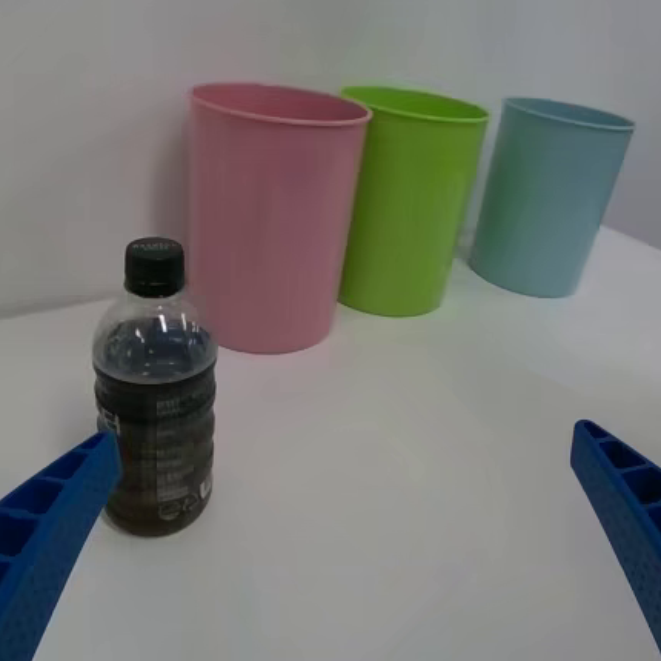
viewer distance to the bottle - 12.7 inches
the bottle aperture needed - 2.6 inches
